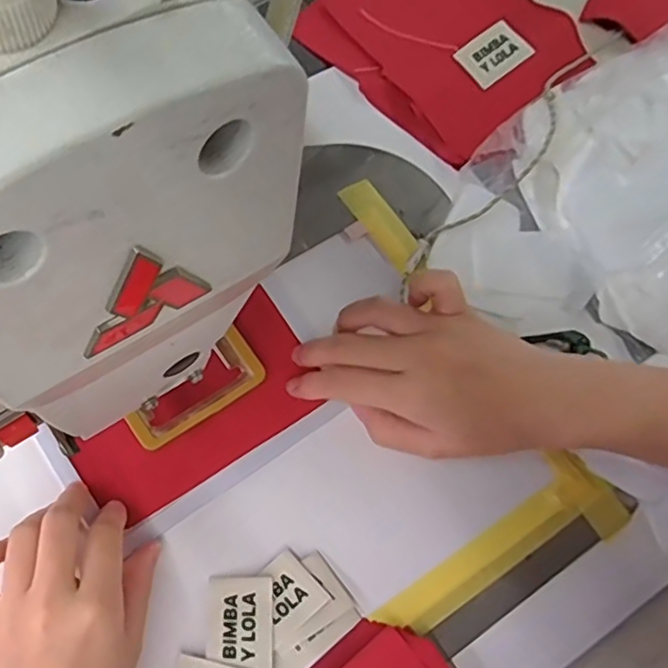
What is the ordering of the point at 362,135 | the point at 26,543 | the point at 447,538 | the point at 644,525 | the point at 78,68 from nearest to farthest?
1. the point at 78,68
2. the point at 26,543
3. the point at 447,538
4. the point at 644,525
5. the point at 362,135

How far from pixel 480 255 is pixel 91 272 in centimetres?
32.5

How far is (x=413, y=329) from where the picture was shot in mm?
330

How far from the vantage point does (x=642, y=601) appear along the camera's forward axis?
0.383 m

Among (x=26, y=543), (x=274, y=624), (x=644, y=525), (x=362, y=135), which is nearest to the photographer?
(x=26, y=543)

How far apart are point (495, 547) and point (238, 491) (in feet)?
0.493

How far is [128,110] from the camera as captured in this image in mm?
105

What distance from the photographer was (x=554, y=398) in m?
0.325

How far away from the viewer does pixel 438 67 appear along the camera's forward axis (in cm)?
47.1

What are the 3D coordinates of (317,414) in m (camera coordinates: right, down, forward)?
(-0.012, 0.047, 0.350)

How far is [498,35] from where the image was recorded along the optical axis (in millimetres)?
482

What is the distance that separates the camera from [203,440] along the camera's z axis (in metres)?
0.340

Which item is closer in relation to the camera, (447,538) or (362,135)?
(447,538)

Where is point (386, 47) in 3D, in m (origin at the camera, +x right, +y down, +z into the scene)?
(0.032, -0.203, 0.474)

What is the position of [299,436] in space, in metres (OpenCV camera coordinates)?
(-0.022, 0.060, 0.346)

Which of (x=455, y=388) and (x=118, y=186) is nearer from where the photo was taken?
(x=118, y=186)

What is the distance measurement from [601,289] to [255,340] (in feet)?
0.726

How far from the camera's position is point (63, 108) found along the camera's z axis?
10.2 centimetres

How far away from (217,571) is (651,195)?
1.142 ft

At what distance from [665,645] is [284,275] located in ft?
1.023

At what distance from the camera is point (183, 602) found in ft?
0.997

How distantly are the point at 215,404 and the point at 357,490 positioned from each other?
0.094 m

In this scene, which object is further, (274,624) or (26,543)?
(274,624)
